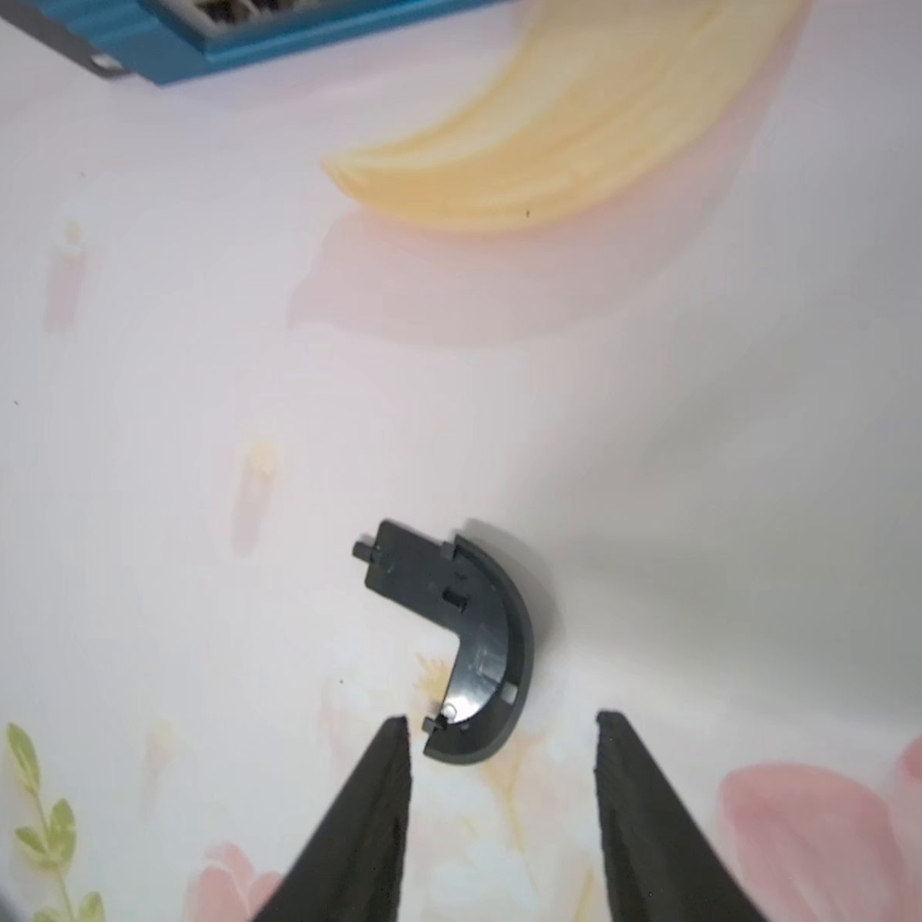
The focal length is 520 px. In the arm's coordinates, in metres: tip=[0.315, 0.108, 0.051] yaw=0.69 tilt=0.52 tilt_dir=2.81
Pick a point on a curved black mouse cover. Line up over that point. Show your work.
Curved black mouse cover: pixel (462, 631)
Going straight down, the gripper lands at: (547, 653)
Offset right in the image ≈ -0.022 m
Offset up in the image ≈ 0.004 m
Image right, in the arm's axes = (cos(yaw), sin(yaw)) = (cos(0.69), sin(0.69)) = (0.771, 0.637)
Image up, in the arm's axes = (-sin(yaw), cos(yaw)) = (-0.637, 0.771)
Move = offset right × image right + offset up × image up = -0.022 × (0.771, 0.637) + 0.004 × (-0.637, 0.771) = (-0.020, -0.011) m
New position = tip + move = (0.315, 0.108) + (-0.020, -0.011) = (0.295, 0.097) m
Distance to move = √((-0.020)² + (-0.011)²) = 0.023 m
Lined up already (within 0.02 m)? 0.023 ≥ 0.02, so no
